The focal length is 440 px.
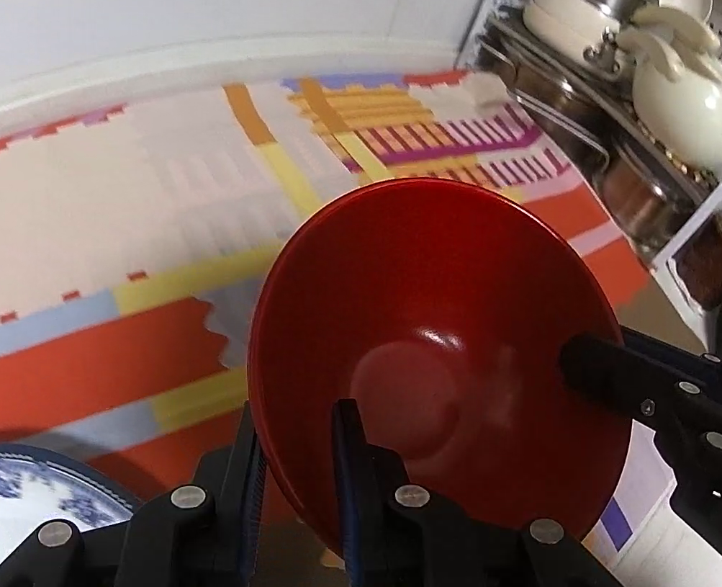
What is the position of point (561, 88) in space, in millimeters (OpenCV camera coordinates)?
(250, -244, 455)

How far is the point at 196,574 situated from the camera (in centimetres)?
5.9

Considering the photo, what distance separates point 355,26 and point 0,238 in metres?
0.423

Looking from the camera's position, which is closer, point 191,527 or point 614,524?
point 191,527

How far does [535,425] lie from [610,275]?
0.360m

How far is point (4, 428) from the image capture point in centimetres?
18.1

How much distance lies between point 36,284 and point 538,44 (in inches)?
22.48

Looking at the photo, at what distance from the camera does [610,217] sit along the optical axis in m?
0.488

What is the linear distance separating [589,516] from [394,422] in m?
0.070

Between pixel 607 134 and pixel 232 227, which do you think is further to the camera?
pixel 607 134

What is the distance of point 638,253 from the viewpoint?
18.49 inches

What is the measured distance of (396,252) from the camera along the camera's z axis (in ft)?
0.449

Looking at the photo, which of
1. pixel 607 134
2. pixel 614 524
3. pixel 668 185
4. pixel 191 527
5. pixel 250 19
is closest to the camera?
pixel 191 527

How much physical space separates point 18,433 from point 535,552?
0.831 feet

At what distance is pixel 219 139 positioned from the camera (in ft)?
1.187

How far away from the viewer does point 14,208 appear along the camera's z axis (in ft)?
0.851

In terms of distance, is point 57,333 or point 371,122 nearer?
point 57,333

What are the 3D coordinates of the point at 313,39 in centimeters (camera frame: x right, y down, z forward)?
(-4.4, -27.9, 42.8)

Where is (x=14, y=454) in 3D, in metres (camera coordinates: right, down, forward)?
(-0.167, 0.080, 0.156)

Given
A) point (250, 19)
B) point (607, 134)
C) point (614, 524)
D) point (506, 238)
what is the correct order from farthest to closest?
point (607, 134), point (250, 19), point (614, 524), point (506, 238)

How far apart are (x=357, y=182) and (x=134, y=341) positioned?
0.749 feet

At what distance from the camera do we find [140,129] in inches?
13.22

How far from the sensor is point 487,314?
0.483 ft
